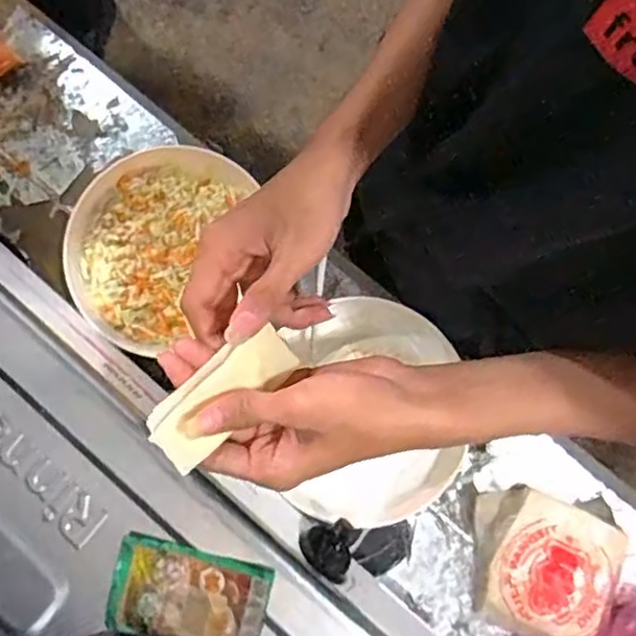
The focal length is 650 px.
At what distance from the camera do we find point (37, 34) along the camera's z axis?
62.1cm

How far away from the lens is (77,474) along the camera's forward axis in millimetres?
482

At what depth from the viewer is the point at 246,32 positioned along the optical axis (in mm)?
1400

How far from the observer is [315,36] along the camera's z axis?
1414 mm

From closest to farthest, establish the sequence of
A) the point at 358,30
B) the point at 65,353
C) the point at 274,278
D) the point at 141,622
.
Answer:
the point at 274,278, the point at 141,622, the point at 65,353, the point at 358,30

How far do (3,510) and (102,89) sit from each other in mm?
394

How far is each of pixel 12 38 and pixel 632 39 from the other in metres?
0.592

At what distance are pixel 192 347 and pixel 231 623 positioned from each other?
212 mm

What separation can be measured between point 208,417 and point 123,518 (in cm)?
16.7

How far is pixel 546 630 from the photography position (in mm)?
559

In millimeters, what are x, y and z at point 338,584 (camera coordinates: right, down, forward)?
(15, 198, 510)

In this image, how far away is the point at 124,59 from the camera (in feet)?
4.469

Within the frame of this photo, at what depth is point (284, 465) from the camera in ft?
1.188

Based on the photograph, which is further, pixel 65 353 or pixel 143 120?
pixel 143 120

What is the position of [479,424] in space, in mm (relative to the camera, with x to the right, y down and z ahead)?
(88, 57, 363)

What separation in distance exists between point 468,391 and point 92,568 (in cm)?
29.6

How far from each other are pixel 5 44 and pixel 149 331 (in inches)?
12.59

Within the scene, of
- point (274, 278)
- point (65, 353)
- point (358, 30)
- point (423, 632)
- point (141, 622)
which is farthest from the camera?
point (358, 30)

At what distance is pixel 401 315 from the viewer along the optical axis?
0.598 metres

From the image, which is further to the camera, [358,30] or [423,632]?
[358,30]

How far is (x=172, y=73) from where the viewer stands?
1372mm

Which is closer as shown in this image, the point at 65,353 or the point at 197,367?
the point at 197,367

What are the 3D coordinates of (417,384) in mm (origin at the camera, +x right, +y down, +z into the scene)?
(56, 37, 371)
